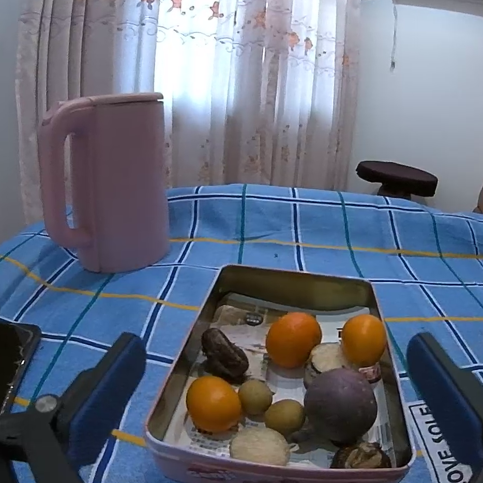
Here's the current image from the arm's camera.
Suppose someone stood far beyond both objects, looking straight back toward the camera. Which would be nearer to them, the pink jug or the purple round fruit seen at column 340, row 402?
the pink jug

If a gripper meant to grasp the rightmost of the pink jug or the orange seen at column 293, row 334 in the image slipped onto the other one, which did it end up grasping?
the pink jug

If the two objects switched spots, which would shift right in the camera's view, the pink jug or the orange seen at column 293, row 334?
the pink jug

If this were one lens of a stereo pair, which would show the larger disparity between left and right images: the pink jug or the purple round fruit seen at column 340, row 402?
the purple round fruit

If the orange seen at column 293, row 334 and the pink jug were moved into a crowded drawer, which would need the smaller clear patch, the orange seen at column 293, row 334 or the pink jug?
the orange

